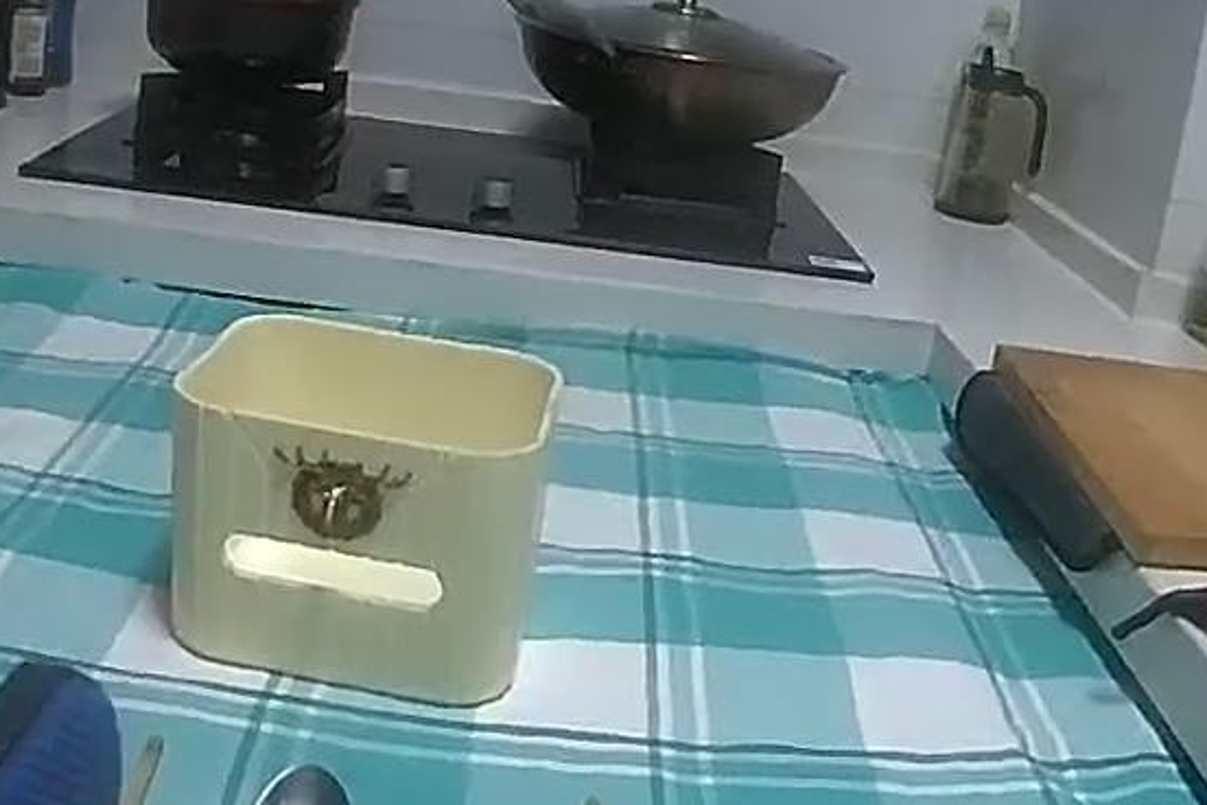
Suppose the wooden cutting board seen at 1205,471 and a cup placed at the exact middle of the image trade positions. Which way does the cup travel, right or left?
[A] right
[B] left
A

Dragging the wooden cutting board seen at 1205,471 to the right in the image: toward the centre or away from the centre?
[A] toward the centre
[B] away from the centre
B

